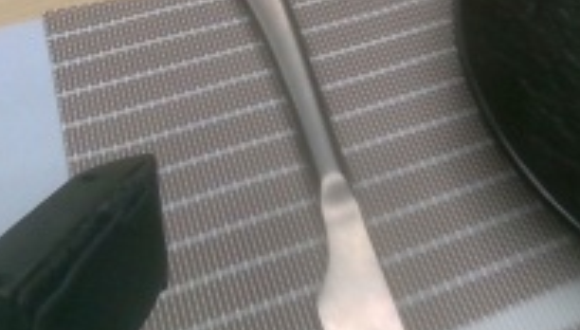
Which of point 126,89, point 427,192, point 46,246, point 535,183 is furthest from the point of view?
point 126,89

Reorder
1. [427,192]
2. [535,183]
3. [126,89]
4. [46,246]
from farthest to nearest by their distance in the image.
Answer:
[126,89] > [427,192] > [535,183] > [46,246]

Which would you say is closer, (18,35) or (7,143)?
(7,143)

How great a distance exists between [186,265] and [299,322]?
0.119ft

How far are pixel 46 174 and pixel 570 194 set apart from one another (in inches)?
6.05

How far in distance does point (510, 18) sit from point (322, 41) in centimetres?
6.5

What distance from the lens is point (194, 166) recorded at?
19.5cm

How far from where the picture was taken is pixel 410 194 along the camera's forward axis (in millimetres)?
186

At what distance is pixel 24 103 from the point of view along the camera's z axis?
0.21m

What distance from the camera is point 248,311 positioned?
0.17m

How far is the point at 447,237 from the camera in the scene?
0.18m

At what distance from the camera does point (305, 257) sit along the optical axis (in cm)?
17.8

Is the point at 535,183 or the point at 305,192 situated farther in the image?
the point at 305,192

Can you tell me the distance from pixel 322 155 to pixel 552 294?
79mm

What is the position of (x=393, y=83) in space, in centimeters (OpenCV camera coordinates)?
(3.6, -2.8, 20.7)

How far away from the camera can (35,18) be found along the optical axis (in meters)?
0.23

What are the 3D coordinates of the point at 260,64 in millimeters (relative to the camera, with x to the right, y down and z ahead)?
(-10, -35, 213)

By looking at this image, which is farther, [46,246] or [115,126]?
[115,126]

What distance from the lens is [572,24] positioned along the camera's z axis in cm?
20.0

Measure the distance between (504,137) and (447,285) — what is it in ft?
0.15

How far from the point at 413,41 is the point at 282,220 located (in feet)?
0.27

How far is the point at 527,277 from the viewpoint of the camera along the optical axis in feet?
0.56

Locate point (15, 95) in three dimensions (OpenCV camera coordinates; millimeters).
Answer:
(-89, -23, 211)
